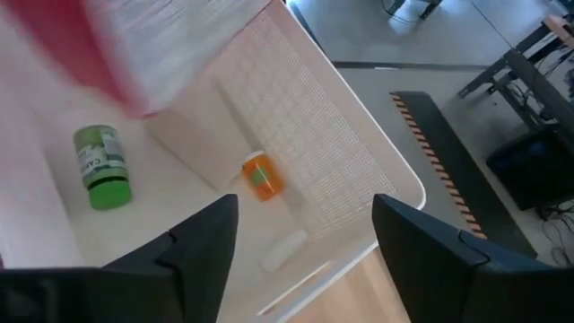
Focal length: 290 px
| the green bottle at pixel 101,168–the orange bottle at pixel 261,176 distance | 20.3 cm. |
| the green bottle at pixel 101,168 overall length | 10.5 cm. |
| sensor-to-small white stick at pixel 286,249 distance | 41.3 cm. |
